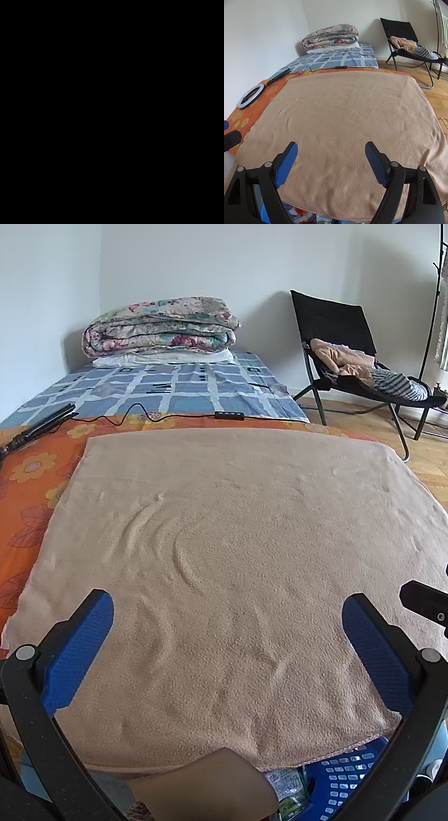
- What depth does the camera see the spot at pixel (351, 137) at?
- 0.244 m
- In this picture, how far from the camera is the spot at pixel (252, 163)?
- 0.213 m
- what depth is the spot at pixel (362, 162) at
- 0.195 m
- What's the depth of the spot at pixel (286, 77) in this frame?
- 0.642 m
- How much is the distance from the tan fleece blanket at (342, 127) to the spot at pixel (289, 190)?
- 0.202 m
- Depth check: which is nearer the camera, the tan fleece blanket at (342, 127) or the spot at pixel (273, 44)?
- the tan fleece blanket at (342, 127)
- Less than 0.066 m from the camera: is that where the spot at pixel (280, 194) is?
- no
